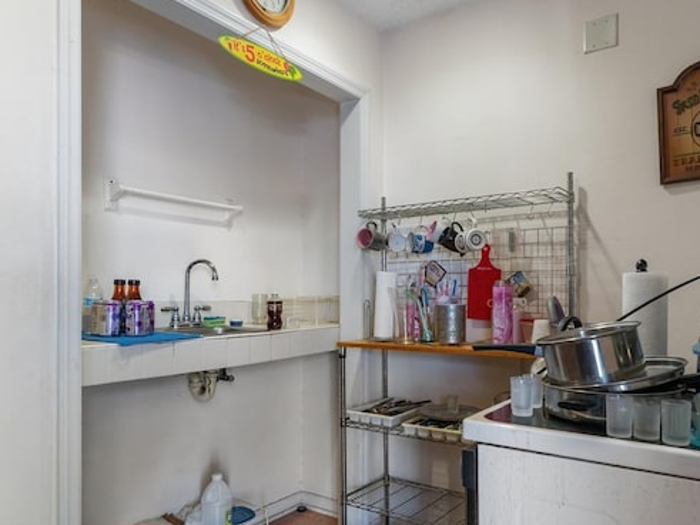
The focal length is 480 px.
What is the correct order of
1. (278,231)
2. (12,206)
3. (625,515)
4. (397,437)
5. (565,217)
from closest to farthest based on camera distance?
(625,515) < (12,206) < (565,217) < (397,437) < (278,231)

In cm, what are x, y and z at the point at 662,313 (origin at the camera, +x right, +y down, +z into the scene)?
(77, 12, 113)

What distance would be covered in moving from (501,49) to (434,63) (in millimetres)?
328

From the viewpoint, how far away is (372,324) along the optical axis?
7.44ft

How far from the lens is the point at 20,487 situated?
1222 millimetres

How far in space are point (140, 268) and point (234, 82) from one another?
106 cm

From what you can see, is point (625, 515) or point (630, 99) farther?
point (630, 99)

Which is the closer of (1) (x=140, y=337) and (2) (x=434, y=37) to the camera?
(1) (x=140, y=337)

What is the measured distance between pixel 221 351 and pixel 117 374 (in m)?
0.40

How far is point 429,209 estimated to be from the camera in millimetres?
2184

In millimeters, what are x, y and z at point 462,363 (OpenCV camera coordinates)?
(498, 443, 2084)

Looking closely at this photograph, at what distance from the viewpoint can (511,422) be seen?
92 centimetres

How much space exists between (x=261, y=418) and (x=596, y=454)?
1.96 meters

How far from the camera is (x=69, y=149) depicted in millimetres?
1332

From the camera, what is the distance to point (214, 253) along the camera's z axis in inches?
93.0

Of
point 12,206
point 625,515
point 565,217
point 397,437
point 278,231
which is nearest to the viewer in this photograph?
point 625,515

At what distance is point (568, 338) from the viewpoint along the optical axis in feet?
2.85

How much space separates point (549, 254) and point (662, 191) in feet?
1.48

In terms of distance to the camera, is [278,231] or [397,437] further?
[278,231]

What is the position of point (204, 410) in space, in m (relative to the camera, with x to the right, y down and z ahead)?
(-0.66, 0.68, 2.25)

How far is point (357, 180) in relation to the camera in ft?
7.56

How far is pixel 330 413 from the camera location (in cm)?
256

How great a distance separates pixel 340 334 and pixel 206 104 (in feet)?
4.14
